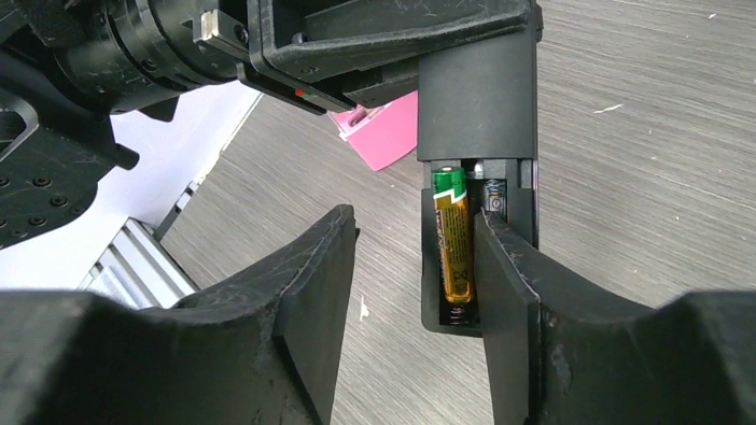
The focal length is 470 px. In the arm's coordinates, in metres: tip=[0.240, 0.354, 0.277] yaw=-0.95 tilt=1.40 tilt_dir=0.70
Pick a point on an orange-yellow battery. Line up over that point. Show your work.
Orange-yellow battery: at (455, 248)
Where the gripper would land: (565, 338)
Gap right in the picture ≈ 0.013 m, after correcting for the viewing angle (in raw pixels, the point is left of the landing spot)
Gap up in the picture ≈ -0.011 m, after correcting for the viewing angle (in raw pixels, the point is above the landing spot)
Picture right, in the arm's axes = (cos(yaw), sin(yaw)) = (cos(-0.95), sin(-0.95)) = (0.582, -0.813)
Picture up, in the arm's axes = (-sin(yaw), cos(yaw)) = (0.813, 0.582)
Move = gap right × picture right + gap up × picture up = 0.013 × (0.582, -0.813) + (-0.011) × (0.813, 0.582) = (-0.001, -0.017) m
New position = tip + move = (0.240, 0.354) + (-0.001, -0.017) = (0.239, 0.337) m
Length of the move = √((-0.001)² + (-0.017)²) = 0.017 m
Lined up to begin with (within 0.02 m)? 0.017 < 0.02, so yes
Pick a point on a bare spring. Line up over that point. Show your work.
Bare spring: at (493, 197)
Where the gripper would land: (565, 338)
Gap right in the picture ≈ 0.028 m, after correcting for the viewing angle (in raw pixels, the point is left of the landing spot)
Gap up in the picture ≈ 0.002 m
Picture right, in the arm's axes = (cos(yaw), sin(yaw)) = (cos(-0.95), sin(-0.95)) = (0.582, -0.813)
Picture up, in the arm's axes = (-sin(yaw), cos(yaw)) = (0.813, 0.582)
Move = gap right × picture right + gap up × picture up = 0.028 × (0.582, -0.813) + 0.002 × (0.813, 0.582) = (0.018, -0.022) m
New position = tip + move = (0.240, 0.354) + (0.018, -0.022) = (0.258, 0.332) m
Length of the move = √(0.018² + (-0.022)²) = 0.028 m
Lined up to begin with (within 0.02 m)? 0.028 ≥ 0.02, so no
